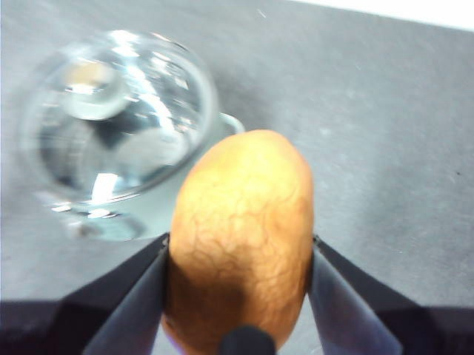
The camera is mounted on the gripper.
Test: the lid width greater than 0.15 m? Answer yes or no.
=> yes
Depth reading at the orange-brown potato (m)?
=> 0.094 m
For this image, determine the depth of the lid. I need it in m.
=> 0.498 m
